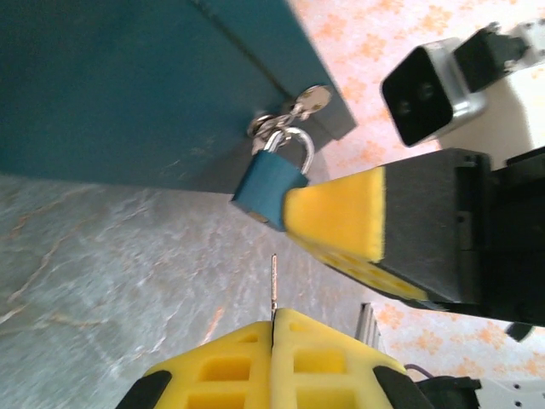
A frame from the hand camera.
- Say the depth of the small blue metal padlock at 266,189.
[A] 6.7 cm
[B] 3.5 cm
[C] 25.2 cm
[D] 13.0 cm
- D
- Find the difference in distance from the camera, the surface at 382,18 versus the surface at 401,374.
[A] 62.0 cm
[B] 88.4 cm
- A
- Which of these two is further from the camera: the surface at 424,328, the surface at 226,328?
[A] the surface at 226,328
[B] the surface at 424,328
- B
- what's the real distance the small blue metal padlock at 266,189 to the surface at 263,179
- 0.4 cm
